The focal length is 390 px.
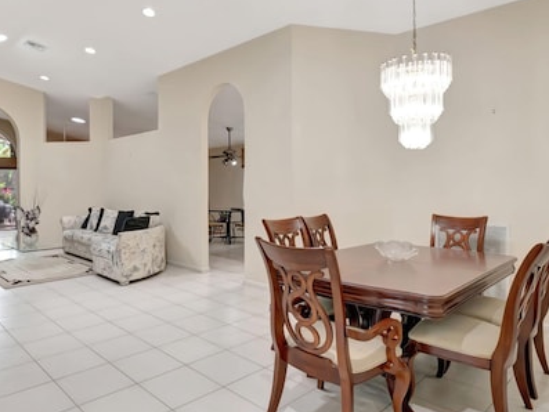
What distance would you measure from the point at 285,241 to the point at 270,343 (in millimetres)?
835

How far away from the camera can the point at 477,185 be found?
4264mm

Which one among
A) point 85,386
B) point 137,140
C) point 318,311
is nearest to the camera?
point 318,311

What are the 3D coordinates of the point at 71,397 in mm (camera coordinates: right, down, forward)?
(-1240, 1168, 2269)

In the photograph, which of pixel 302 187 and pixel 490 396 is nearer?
pixel 490 396

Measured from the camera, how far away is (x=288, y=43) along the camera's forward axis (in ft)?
14.7

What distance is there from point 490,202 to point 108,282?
4447mm

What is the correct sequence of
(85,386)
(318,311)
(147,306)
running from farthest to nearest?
(147,306)
(85,386)
(318,311)

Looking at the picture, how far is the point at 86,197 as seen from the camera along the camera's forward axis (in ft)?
25.7

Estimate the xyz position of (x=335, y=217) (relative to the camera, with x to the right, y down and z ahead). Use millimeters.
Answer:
(652, 127, 4684)

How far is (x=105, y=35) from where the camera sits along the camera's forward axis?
493 centimetres

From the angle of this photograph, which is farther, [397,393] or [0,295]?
[0,295]

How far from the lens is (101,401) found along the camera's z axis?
7.40 ft

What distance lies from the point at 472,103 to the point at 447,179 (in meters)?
0.78

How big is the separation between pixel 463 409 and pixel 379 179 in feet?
8.96

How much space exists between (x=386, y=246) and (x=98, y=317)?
2718 mm

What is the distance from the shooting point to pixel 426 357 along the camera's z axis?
3.27m

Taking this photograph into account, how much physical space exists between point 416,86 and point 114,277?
13.4 ft

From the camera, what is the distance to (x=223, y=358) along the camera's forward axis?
2945 millimetres

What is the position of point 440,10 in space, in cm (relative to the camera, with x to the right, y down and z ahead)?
(159, -194, 414)

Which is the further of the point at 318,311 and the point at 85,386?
the point at 85,386

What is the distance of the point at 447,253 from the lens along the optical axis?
3227mm

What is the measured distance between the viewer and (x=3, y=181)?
12.3 m
